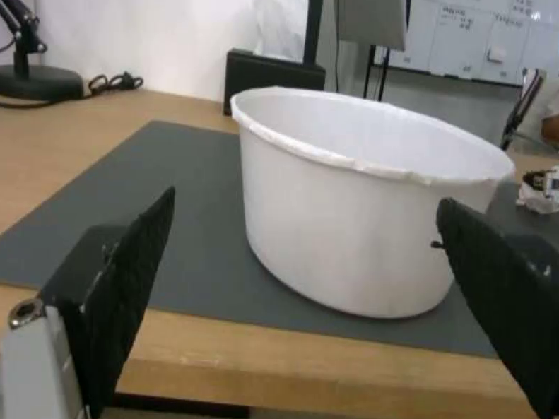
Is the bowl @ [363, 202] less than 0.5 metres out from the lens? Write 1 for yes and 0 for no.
1

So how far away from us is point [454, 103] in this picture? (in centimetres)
301.2 centimetres

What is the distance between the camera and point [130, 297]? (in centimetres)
9.8 centimetres

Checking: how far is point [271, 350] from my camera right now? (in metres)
0.222 metres

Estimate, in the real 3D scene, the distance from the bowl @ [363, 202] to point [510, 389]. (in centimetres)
14.0 centimetres

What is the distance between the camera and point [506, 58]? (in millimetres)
2777 millimetres

